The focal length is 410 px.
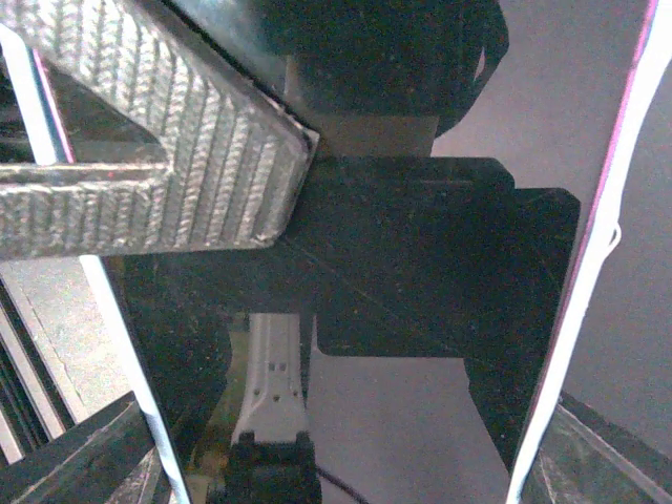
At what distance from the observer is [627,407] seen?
0.275 metres

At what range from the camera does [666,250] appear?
1.006 ft

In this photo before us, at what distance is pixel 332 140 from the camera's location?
0.191 feet

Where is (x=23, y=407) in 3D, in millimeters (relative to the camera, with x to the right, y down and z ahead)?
(-205, 103, 271)

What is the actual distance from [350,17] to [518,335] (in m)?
0.058

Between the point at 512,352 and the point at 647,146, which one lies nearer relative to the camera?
the point at 512,352

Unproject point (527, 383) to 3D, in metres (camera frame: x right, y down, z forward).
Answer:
(0.037, 0.025, 0.077)

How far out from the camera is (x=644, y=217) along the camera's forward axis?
0.314 meters

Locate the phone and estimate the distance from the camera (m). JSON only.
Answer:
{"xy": [420, 316], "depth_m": 0.073}

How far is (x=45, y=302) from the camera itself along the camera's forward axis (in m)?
0.290

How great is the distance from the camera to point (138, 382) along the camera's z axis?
73 millimetres

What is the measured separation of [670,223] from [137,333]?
383 millimetres

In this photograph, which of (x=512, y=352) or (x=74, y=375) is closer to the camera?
(x=512, y=352)

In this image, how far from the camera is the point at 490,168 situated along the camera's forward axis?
0.060 m

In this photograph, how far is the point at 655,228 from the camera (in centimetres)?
31.1

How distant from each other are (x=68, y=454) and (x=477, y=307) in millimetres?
69

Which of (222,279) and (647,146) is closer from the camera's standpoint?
(222,279)
